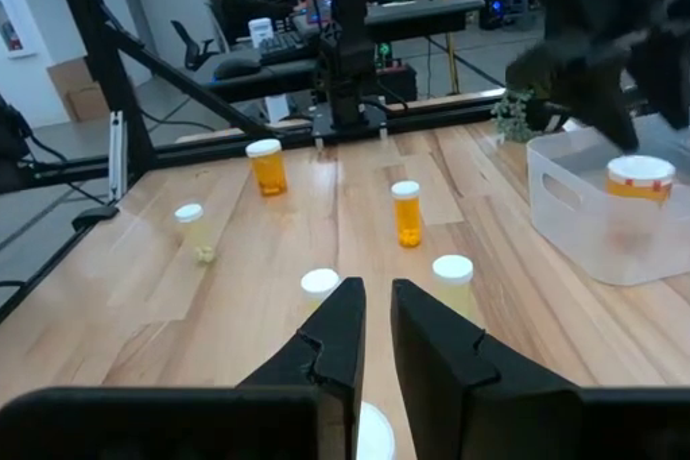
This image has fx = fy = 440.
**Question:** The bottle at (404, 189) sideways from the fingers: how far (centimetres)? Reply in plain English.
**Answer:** The off-center distance of the bottle at (404, 189) from the gripper centerline is 4.5 centimetres to the right.

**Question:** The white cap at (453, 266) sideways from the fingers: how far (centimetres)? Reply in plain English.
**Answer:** The off-center distance of the white cap at (453, 266) from the gripper centerline is 6.2 centimetres to the right.

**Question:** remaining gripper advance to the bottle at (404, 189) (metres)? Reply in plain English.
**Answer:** The forward distance from the fingertips along the gripper's axis to the bottle at (404, 189) is 0.294 metres.

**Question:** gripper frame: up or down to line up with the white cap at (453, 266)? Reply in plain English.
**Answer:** In the end effector's frame, the vertical direction toward the white cap at (453, 266) is down.

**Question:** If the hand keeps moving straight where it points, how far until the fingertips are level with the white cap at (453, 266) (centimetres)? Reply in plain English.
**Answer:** The forward distance from the fingertips along the gripper's axis to the white cap at (453, 266) is 16.6 centimetres.

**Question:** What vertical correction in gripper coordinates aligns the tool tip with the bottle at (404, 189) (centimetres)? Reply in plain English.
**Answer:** The up/down offset of the bottle at (404, 189) from the tool axis, in gripper coordinates, is 6.1 centimetres down.

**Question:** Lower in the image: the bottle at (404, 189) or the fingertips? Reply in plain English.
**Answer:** In the image, the fingertips appear lower than the bottle at (404, 189).

